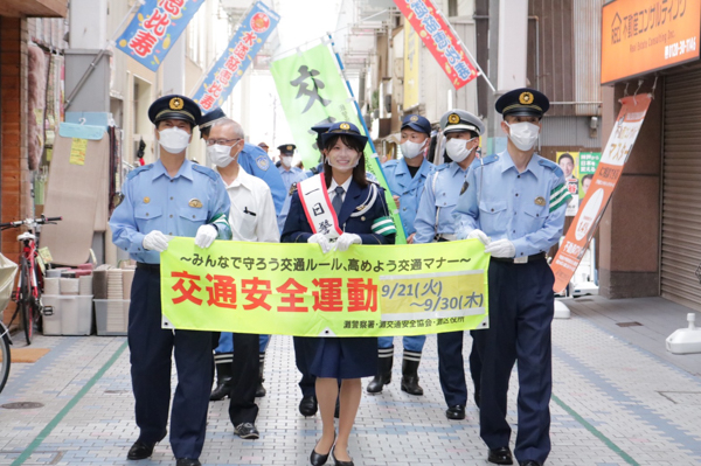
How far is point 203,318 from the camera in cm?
570

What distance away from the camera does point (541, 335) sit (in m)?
5.79

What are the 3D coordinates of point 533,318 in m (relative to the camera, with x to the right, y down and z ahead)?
(1.11, 0.52, 5.79)

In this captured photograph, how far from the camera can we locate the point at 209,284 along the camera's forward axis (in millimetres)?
5758

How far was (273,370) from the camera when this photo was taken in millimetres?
9070

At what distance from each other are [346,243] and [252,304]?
28.3 inches

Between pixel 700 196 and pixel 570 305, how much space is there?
7.78ft

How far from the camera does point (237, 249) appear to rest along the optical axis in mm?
5770

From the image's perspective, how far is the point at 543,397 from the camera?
577 cm

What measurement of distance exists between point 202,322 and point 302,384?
5.87 ft

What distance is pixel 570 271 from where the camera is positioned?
40.7ft

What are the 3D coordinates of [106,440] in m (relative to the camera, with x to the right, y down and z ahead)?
(-1.63, 1.40, 6.40)

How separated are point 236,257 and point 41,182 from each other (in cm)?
779

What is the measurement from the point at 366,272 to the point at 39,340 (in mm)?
5761

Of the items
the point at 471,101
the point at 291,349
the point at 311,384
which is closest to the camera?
the point at 311,384

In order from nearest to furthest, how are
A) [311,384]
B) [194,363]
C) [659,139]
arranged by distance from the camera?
[194,363], [311,384], [659,139]

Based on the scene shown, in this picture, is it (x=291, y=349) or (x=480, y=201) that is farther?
(x=291, y=349)

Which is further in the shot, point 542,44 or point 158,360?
point 542,44

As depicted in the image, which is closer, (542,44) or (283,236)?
(283,236)

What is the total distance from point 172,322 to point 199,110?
1342 mm

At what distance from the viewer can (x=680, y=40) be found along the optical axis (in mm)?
10648

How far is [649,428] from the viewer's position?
23.0ft

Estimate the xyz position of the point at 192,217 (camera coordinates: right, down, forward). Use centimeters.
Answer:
(-96, -9, 579)
